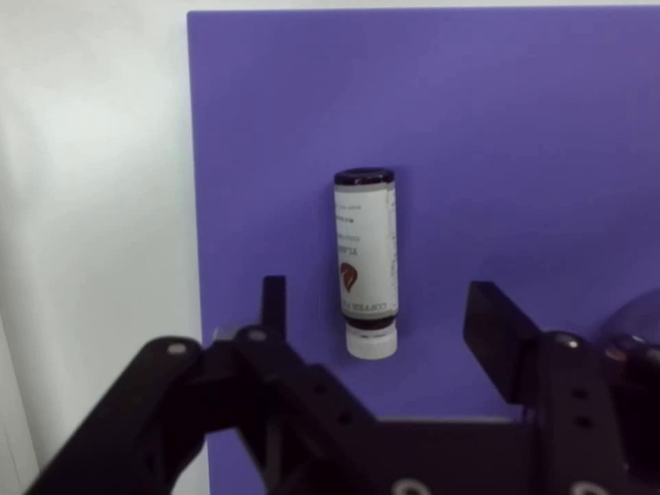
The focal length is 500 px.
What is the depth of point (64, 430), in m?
0.259
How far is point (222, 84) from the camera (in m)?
0.205
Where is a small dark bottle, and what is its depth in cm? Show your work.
Position in the image: (368, 254)
Edges: (363, 169), (372, 360)
Span in the image = √((372 - 363)² + (360 - 169)²) = 191 px
Actual span ≈ 8.4 cm
Distance from the camera = focal length × actual span / span in the image = 500 × 8.4 / 191 = 22.0 cm
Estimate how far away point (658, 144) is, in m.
0.201
